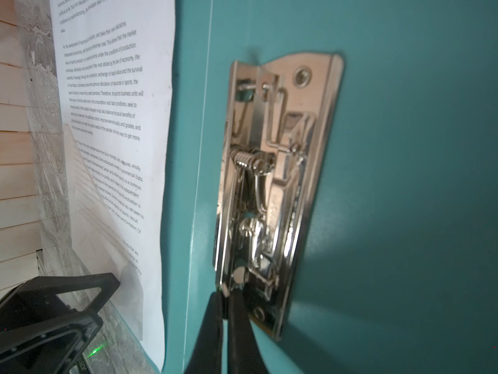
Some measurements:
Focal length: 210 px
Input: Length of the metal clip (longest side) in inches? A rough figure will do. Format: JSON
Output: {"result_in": 3}
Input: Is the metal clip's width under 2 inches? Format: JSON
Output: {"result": true}
